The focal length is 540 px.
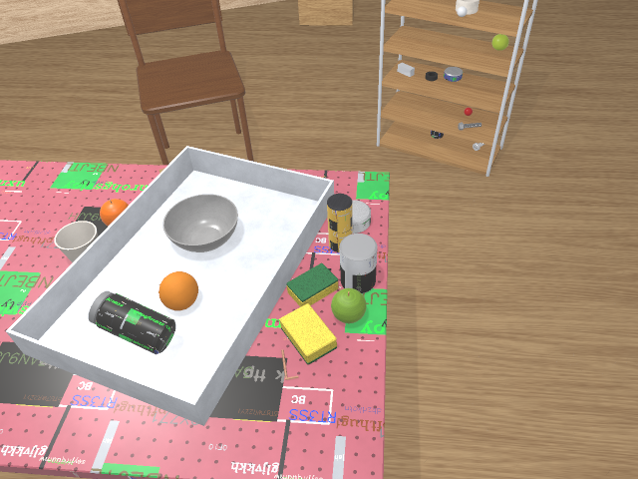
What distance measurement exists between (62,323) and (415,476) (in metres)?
1.09

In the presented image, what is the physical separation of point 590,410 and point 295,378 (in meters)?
1.22

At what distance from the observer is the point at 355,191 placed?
1336mm

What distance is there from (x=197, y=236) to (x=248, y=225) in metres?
0.12

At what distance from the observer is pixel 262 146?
9.204 ft

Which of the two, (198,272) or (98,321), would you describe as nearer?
(98,321)

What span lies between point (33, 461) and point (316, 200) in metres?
0.77

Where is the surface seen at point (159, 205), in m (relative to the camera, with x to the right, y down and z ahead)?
(-0.386, -0.084, 1.321)

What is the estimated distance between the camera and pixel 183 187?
4.503 ft

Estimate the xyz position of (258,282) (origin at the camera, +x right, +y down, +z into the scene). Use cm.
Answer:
(-12.7, 9.1, 114.0)

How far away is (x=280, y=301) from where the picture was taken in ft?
3.63

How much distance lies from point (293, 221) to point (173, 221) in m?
0.27

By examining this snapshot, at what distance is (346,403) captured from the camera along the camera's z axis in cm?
94.1

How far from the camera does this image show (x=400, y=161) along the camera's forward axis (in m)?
2.67

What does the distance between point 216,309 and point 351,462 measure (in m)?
0.41

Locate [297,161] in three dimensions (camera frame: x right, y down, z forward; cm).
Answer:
(-10.8, -39.2, 270.4)

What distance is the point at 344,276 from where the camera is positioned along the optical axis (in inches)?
42.81

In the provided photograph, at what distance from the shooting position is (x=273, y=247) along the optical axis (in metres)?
1.21

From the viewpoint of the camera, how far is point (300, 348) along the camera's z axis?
99.1cm
